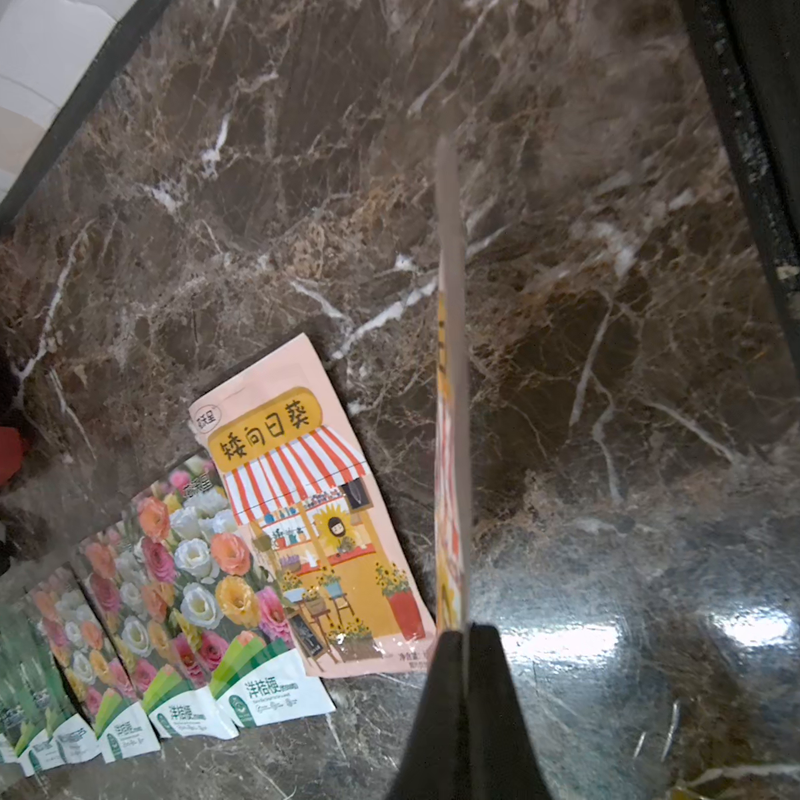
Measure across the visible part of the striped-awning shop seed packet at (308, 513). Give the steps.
True size ≈ 17.3 cm
Endpoints: (242, 371), (381, 671)
Size in the image = √((381 - 242)² + (671 - 371)²) = 331 px
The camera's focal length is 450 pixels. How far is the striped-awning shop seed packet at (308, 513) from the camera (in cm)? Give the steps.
Depth = focal length · true size / size in the image = 450 · 17.3 / 331 = 23.5 cm
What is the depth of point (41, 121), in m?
0.296
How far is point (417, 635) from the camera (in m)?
0.234
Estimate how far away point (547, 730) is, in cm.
21.7
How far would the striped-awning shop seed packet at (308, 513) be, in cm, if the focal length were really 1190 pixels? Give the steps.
Depth = focal length · true size / size in the image = 1190 · 17.3 / 331 = 62.2 cm
